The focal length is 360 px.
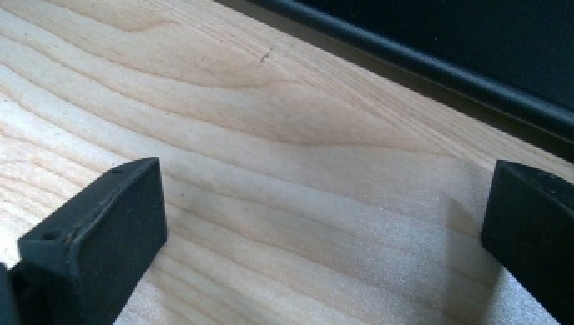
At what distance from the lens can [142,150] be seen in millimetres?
129

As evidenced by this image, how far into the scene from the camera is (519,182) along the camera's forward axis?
0.079 m

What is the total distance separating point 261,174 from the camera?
126 mm

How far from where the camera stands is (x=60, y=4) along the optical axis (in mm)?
160

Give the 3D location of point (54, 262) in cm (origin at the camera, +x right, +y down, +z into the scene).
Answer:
(-3.7, 1.6, 5.9)

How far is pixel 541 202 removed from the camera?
0.240 ft

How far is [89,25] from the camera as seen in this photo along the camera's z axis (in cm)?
15.4

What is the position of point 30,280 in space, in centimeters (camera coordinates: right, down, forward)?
(-4.2, 1.9, 6.0)

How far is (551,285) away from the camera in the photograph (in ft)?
0.234

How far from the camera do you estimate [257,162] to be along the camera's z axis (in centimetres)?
12.7

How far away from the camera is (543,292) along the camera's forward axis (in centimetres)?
7.4
